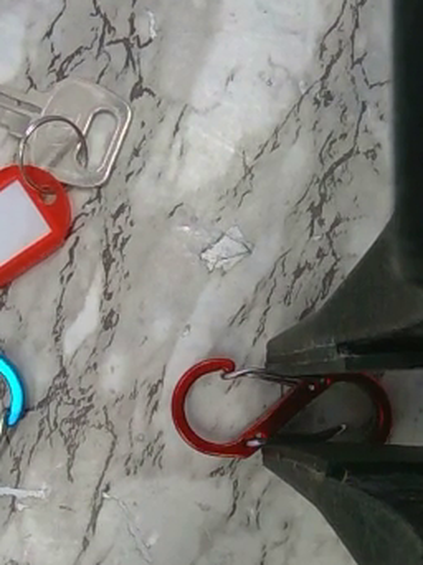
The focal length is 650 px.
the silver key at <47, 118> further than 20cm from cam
No
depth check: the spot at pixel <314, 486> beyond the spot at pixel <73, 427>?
No
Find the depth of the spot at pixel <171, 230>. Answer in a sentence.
I'd say 15.6cm.
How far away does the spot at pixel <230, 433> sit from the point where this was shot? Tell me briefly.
Around 15.1cm.
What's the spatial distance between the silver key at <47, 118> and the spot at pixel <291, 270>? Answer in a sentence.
It's about 6.4cm.
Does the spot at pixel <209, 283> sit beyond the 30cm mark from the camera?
No
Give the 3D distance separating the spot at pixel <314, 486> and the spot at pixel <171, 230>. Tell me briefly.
Roughly 7.3cm.
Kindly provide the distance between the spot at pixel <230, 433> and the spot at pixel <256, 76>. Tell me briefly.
About 8.4cm.
